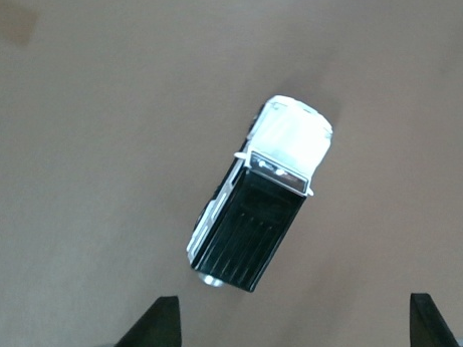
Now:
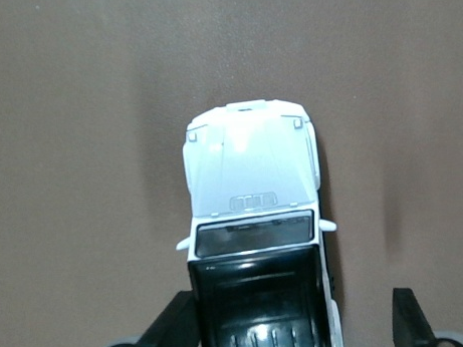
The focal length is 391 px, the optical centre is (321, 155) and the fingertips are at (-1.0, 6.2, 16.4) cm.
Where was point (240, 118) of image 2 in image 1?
[303, 114]
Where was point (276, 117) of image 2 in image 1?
[320, 126]
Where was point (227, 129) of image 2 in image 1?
[294, 115]
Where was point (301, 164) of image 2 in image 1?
[317, 156]
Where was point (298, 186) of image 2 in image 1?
[309, 164]
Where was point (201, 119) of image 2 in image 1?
[284, 101]
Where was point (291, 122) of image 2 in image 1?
[325, 133]
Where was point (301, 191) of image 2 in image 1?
[308, 167]
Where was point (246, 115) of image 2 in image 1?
[306, 114]
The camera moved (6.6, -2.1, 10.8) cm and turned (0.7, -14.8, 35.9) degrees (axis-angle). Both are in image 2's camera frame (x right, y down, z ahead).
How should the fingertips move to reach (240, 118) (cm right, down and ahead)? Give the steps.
Same point in image 1: (303, 114)
Lens distortion: small
Corrected for the turn = (303, 114) rotated by (-0.7, 14.8, -35.9) degrees = (379, 106)
Parallax in x = 379 - 240 = 139 px
Pixels from centre = 379 - 321 = 58 px
Depth = (focal length * move right - pixels from centre * move ahead) / parallax = (391 * 6.6 - 58 * 10.8) / 139 = (2580.6 - 626.4) / 139 = 1954.2 / 139 = 14.1 cm
Right of the camera = (x - centre x) * depth / focal length = (240 - 321) * 14.1 / 391 = -2.9 cm
Down from the camera = (y - centre y) * depth / focal length = (118 - 155) * 14.1 / 391 = -1.3 cm
Offset = (right, down, depth) - fingertips = (-2.9, -1.3, 14.1) - (-1.0, 6.2, 16.4) = (-1.9, -7.5, -2.3) cm
Would the fingertips close on that exact spot? no
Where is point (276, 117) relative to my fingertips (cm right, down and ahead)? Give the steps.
Same point in image 1: (320, 126)
Lens distortion: small
Corrected for the turn = (320, 126) rotated by (-0.7, 14.8, -35.9) degrees = (400, 105)
Parallax in x = 400 - 276 = 124 px
Pixels from centre = 400 - 321 = 79 px
Depth = (focal length * move right - pixels from centre * move ahead) / parallax = (391 * 6.6 - 79 * 10.8) / 124 = (2580.6 - 853.2) / 124 = 1727.4 / 124 = 13.9 cm
Right of the camera = (x - centre x) * depth / focal length = (276 - 321) * 13.9 / 391 = -1.6 cm
Down from the camera = (y - centre y) * depth / focal length = (117 - 155) * 13.9 / 391 = -1.4 cm
Offset = (right, down, depth) - fingertips = (-1.6, -1.4, 13.9) - (-1.0, 6.2, 16.4) = (-0.6, -7.6, -2.5) cm
Would the fingertips close on that exact spot? no
